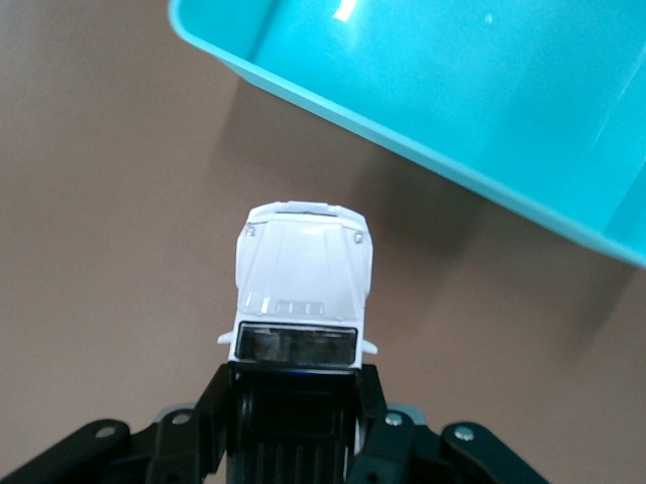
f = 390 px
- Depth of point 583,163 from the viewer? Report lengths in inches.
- 11.4in
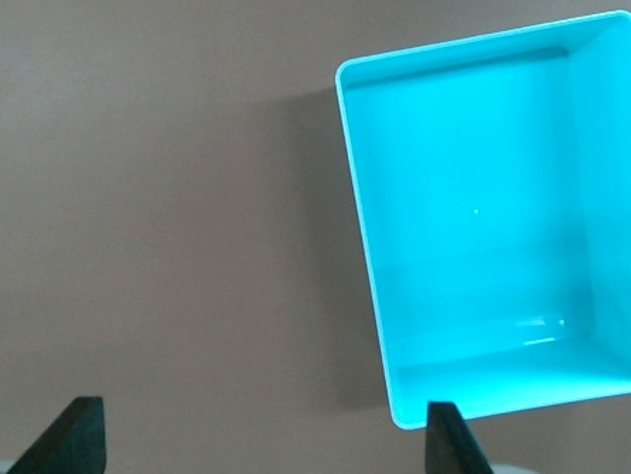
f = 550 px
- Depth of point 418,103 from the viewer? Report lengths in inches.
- 20.9in
